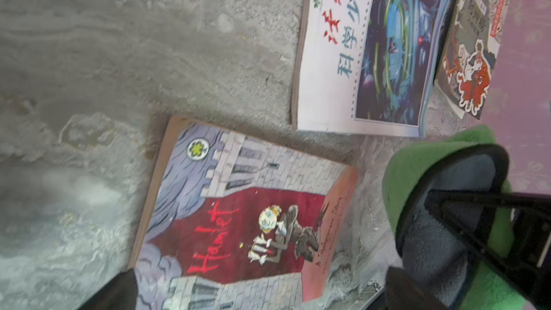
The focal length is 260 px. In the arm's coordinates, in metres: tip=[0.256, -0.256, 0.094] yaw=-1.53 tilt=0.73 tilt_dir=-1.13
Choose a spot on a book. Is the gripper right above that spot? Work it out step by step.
Book: at (247, 202)
Going straight down, the gripper lands at: (179, 205)
Error right in the image: about 0.048 m
Error up in the image: about -0.012 m
Image right, in the arm's axes = (cos(yaw), sin(yaw)) = (cos(-1.53), sin(-1.53)) = (0.041, -0.999)
Image up, in the arm's axes = (-sin(yaw), cos(yaw)) = (0.999, 0.041)
Move = error right * image right + error up * image up = 0.048 * (0.041, -0.999) + (-0.012) * (0.999, 0.041) = (-0.010, -0.048) m
Goal = tip + move = (0.256, -0.256) + (-0.010, -0.048) = (0.246, -0.304) m
Length of the move = sqrt((-0.010)^2 + (-0.048)^2) = 0.049 m
Lined up (within 0.02 m)? 0.049 >= 0.02, so no
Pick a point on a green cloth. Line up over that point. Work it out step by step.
Green cloth: at (491, 304)
Going straight down, the gripper lands at: (179, 205)
Error right in the image: about 0.176 m
Error up in the image: about -0.080 m
Image right, in the arm's axes = (cos(yaw), sin(yaw)) = (cos(-1.53), sin(-1.53)) = (0.041, -0.999)
Image up, in the arm's axes = (-sin(yaw), cos(yaw)) = (0.999, 0.041)
Move = error right * image right + error up * image up = 0.176 * (0.041, -0.999) + (-0.080) * (0.999, 0.041) = (-0.073, -0.179) m
Goal = tip + move = (0.256, -0.256) + (-0.073, -0.179) = (0.183, -0.435) m
Length of the move = sqrt((-0.073)^2 + (-0.179)^2) = 0.193 m
Lined up already (within 0.02 m)? 0.193 >= 0.02, so no
